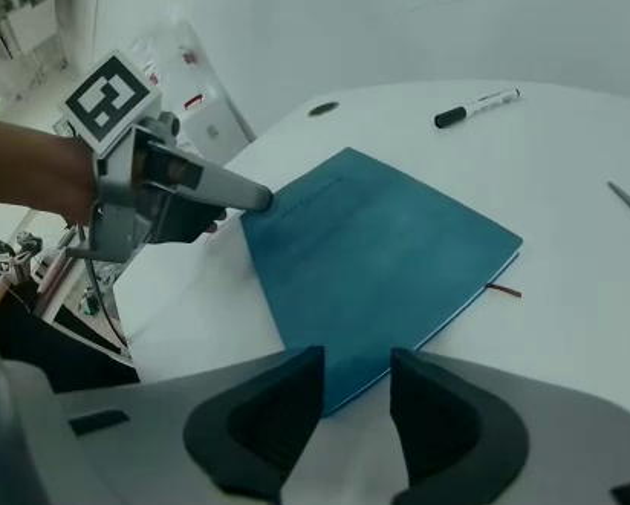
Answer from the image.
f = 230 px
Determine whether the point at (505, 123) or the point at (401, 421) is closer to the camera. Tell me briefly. the point at (401, 421)
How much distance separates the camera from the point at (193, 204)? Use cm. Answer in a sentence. That's 21.3 centimetres.
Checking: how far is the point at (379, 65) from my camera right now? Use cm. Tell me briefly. Looks like 51.9 centimetres.
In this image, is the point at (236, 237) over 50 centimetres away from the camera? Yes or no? no
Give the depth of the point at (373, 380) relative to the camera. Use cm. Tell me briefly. 12.3 centimetres, roughly.
